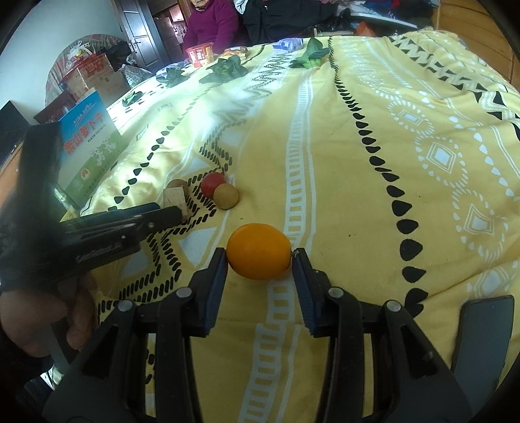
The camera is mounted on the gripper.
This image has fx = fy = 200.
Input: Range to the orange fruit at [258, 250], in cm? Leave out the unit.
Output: 9.9
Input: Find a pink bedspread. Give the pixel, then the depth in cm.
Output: No pink bedspread in this image
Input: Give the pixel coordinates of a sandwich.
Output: No sandwich in this image
